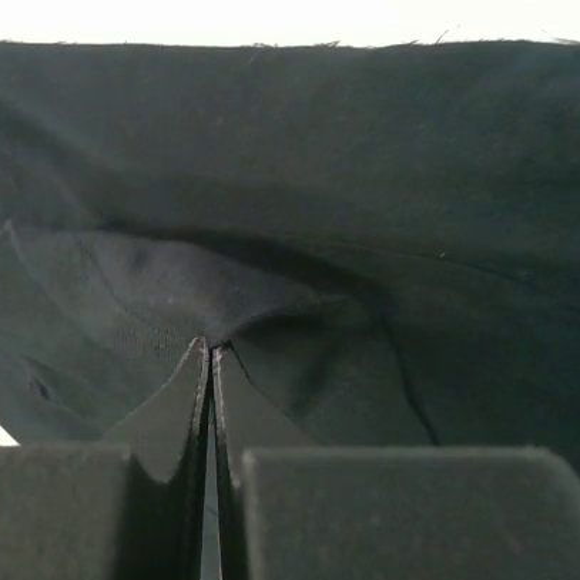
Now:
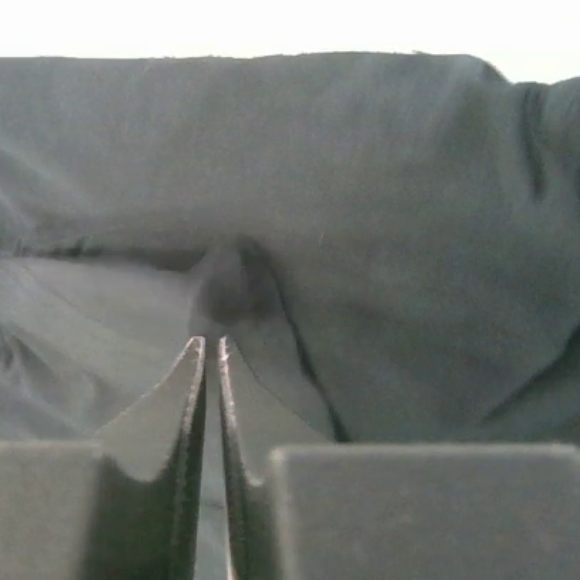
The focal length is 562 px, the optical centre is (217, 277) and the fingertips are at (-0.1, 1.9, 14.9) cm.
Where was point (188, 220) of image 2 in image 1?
[279, 226]
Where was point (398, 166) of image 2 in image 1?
[561, 175]
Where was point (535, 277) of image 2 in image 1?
out of view
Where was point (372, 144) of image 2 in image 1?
[530, 149]
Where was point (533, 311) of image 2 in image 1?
out of view
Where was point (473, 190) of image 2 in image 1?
out of view
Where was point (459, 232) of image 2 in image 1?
out of view
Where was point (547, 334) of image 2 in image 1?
out of view
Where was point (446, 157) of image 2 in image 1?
out of view
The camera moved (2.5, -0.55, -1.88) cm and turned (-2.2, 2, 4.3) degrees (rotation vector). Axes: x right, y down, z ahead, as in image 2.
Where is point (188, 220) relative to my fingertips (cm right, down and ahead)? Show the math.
Match in image 1: (279, 226)
Lens distortion: small
With the camera's turn undone = (279, 226) rotated by (2.2, -2, -4.3) degrees = (255, 201)
Parallax in x = 255 - 188 = 67 px
Pixels from centre = 255 - 217 = 38 px
Depth = (focal length * move right - pixels from centre * move ahead) / parallax = (562 * 2.5 - 38 * (-1.88)) / 67 = (1405 - (-71.44)) / 67 = 1476.44 / 67 = 22.0 cm
Right of the camera = (x - centre x) * depth / focal length = (188 - 217) * 22.0 / 562 = -1.1 cm
Down from the camera = (y - centre y) * depth / focal length = (220 - 277) * 22.0 / 562 = -2.2 cm
From the fingertips = (right, down, depth) - fingertips = (-1.1, -2.2, 22.0) - (-0.1, 1.9, 14.9) = (-1.0, -4.1, 7.1) cm
Would the fingertips close on that exact spot? no
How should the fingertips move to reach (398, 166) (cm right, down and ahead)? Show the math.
Match in image 1: (561, 175)
Lens distortion: small
With the camera's turn undone = (561, 175) rotated by (2.2, -2, -4.3) degrees = (528, 130)
Parallax in x = 528 - 398 = 130 px
Pixels from centre = 528 - 217 = 311 px
Depth = (focal length * move right - pixels from centre * move ahead) / parallax = (562 * 2.5 - 311 * (-1.88)) / 130 = (1405 - (-584.68)) / 130 = 1989.68 / 130 = 15.3 cm
Right of the camera = (x - centre x) * depth / focal length = (398 - 217) * 15.3 / 562 = 4.9 cm
Down from the camera = (y - centre y) * depth / focal length = (166 - 277) * 15.3 / 562 = -3.0 cm
From the fingertips = (right, down, depth) - fingertips = (4.9, -3.0, 15.3) - (-0.1, 1.9, 14.9) = (5.0, -4.9, 0.4) cm
Would the fingertips close on that exact spot? no
